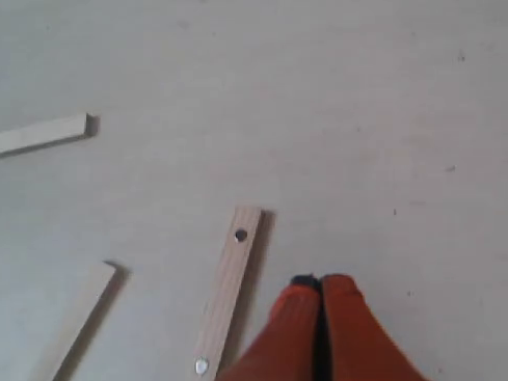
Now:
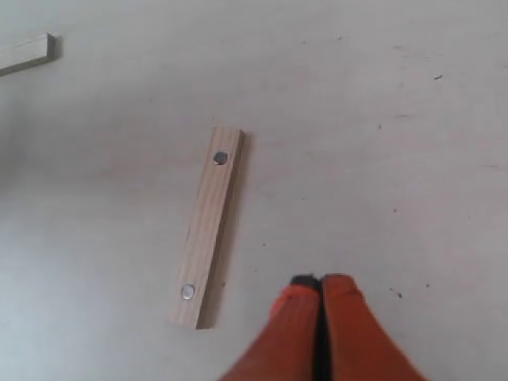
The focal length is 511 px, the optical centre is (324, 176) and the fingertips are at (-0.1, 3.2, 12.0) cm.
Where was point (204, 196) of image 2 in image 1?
[224, 272]
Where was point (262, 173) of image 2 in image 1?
[280, 252]
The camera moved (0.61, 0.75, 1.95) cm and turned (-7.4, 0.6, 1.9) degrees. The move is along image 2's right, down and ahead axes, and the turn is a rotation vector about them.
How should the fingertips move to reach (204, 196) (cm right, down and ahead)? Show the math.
In image 1: (224, 272)
Lens distortion: small
Without the rotation = (224, 272) rotated by (7.4, -0.6, -1.9) degrees = (222, 208)
Parallax in x = 222 - 204 = 18 px
Pixels from centre = 222 - 324 = -102 px
Depth = (focal length * move right - pixels from centre * move ahead) / parallax = (511 * 0.61 - (-102) * 1.95) / 18 = (311.71 - (-198.9)) / 18 = 510.61 / 18 = 28.4 cm
Right of the camera = (x - centre x) * depth / focal length = (204 - 324) * 28.4 / 511 = -6.7 cm
Down from the camera = (y - centre y) * depth / focal length = (196 - 176) * 28.4 / 511 = 1.1 cm
Offset = (right, down, depth) - fingertips = (-6.7, 1.1, 28.4) - (-0.1, 3.2, 12.0) = (-6.6, -2.1, 16.4) cm
Would closing now pinch that exact spot? no
